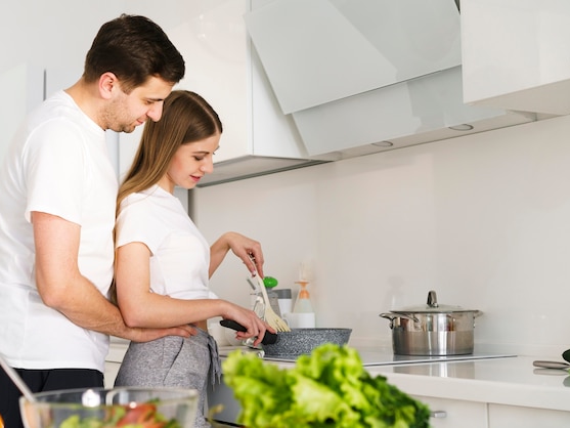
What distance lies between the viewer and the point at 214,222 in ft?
10.4

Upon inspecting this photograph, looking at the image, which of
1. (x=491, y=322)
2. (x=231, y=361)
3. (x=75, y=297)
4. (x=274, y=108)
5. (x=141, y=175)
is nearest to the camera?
(x=231, y=361)

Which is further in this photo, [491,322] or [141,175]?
[491,322]

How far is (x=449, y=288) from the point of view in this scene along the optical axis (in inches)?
89.5

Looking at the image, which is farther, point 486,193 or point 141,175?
point 486,193

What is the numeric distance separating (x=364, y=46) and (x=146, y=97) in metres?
0.79

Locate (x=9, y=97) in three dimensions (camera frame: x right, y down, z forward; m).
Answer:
(-1.08, -0.46, 3.16)

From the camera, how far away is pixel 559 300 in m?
2.02

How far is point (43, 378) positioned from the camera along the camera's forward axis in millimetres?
1523

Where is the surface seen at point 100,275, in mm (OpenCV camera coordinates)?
(-363, 122, 1586)

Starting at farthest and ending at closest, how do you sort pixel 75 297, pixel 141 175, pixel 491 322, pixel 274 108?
pixel 274 108 > pixel 491 322 > pixel 141 175 > pixel 75 297

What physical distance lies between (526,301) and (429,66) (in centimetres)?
65

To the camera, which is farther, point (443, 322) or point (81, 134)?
point (443, 322)

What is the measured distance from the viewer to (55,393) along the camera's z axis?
63 centimetres

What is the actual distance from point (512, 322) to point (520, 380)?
0.63 metres

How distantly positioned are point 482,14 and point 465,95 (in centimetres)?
17

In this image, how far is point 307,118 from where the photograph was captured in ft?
8.16

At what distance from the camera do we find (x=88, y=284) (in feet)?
4.85

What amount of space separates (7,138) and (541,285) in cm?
209

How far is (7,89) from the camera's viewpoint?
318 centimetres

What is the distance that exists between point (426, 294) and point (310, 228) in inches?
21.2

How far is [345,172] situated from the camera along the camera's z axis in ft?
8.58

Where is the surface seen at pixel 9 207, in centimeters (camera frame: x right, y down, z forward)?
(-52, -1, 153)
